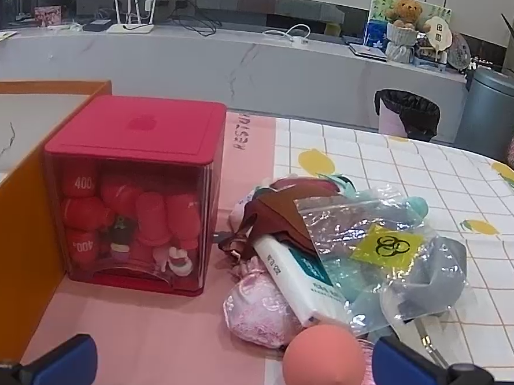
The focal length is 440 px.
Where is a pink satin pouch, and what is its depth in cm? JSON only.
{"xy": [261, 312], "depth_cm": 29.7}
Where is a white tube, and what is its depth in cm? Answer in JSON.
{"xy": [289, 277], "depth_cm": 29.7}
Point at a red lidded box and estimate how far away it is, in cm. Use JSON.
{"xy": [133, 188], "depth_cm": 29.2}
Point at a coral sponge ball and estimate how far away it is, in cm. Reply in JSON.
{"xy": [322, 365], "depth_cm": 25.3}
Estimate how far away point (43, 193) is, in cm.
28.5
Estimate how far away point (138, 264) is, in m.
0.324
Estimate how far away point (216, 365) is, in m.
0.288
